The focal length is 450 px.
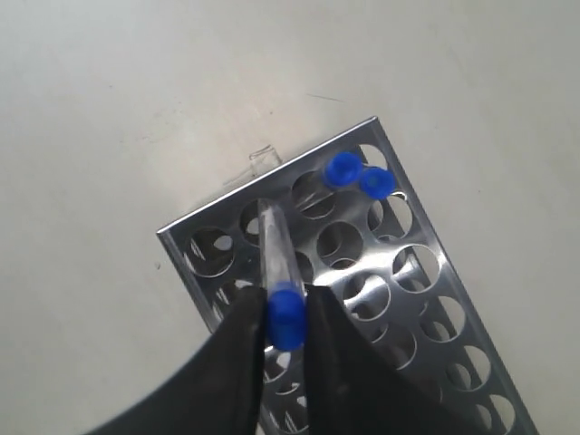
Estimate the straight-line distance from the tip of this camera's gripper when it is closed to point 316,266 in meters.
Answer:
0.07

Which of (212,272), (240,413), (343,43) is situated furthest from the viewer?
(343,43)

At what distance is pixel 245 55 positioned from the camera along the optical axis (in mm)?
274

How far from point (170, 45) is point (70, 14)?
58 millimetres

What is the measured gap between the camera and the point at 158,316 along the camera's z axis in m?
0.27

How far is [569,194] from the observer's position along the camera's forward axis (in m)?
0.31

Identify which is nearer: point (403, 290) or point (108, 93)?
point (403, 290)

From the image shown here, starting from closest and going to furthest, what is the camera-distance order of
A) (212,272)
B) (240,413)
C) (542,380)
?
1. (240,413)
2. (212,272)
3. (542,380)

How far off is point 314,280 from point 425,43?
184 mm

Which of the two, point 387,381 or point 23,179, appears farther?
point 23,179

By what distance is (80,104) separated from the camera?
0.26 meters

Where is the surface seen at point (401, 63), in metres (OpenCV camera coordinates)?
(0.073, -0.087, 0.288)

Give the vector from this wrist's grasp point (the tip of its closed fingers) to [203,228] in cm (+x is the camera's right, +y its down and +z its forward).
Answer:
(-3.5, -1.9, 6.8)

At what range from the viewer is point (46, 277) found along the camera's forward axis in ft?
0.84

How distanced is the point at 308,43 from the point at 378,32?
4.6 centimetres

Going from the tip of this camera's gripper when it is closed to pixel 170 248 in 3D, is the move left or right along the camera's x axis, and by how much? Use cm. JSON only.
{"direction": "left", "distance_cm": 4.8}

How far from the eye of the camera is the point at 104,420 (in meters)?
0.26

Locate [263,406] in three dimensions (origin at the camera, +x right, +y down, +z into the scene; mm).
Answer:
(-11, 87, 190)

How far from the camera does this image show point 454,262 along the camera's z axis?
11.59 inches

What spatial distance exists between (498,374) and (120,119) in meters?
0.24

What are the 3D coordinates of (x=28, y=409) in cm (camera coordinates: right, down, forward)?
(-14.7, 11.9, 25.5)

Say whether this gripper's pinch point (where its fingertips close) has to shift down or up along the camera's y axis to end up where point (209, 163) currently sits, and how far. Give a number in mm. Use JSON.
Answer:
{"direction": "up", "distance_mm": 53}

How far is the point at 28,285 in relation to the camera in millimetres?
255

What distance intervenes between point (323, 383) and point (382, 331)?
0.12 meters

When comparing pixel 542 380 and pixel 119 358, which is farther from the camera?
pixel 542 380

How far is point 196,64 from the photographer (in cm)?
26.9

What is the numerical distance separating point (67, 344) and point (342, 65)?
23.3 cm
